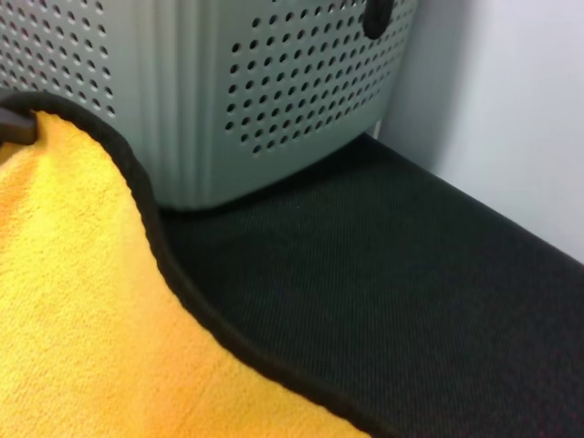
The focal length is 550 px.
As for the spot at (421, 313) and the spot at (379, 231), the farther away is the spot at (379, 231).
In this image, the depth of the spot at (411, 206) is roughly thirty-four centimetres.
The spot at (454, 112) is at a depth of thirty-nine centimetres.
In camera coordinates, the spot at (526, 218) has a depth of thirty-eight centimetres.
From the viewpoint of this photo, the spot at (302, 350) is twenty-four centimetres away.
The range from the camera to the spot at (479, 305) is twenty-eight centimetres.
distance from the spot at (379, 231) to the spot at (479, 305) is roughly seven centimetres
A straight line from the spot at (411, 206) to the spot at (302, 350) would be fourteen centimetres long.
